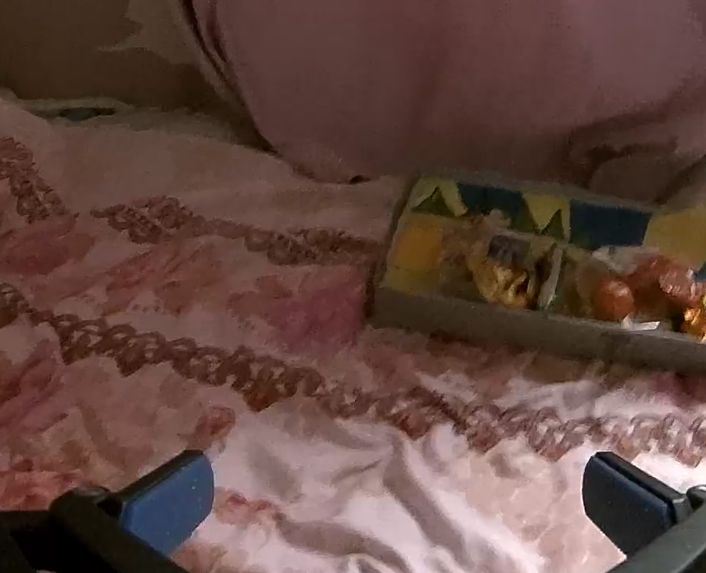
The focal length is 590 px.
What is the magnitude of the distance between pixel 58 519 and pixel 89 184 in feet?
1.808

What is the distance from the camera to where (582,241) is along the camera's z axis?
1.893ft

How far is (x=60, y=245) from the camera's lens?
48.2cm

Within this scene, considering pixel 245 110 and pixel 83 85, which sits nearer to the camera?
pixel 245 110

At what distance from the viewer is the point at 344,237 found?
0.520m

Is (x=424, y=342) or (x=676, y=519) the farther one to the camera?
(x=424, y=342)

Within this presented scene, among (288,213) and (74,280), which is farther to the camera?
(288,213)

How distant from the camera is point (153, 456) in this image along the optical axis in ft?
0.971

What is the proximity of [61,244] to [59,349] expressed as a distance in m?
0.156

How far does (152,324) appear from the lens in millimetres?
406

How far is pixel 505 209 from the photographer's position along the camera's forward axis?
0.608 m

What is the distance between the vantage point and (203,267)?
1.531 feet

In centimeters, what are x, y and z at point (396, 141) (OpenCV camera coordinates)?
(6.0, -20.4, 79.8)

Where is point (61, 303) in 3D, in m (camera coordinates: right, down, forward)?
(-0.231, 0.011, 0.418)

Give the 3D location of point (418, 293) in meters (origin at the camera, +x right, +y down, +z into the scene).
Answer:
(0.047, 0.005, 0.417)

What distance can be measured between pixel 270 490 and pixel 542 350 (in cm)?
23.5

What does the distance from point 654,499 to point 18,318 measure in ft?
1.431

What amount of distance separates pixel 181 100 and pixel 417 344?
0.644m

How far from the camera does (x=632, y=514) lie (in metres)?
0.106

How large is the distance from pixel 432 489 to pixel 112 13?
0.871 meters

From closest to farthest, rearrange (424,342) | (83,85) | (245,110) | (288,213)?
(424,342)
(288,213)
(245,110)
(83,85)

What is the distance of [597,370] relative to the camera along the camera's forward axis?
0.398m

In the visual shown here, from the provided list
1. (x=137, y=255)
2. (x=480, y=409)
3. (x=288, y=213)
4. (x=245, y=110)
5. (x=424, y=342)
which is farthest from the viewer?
(x=245, y=110)
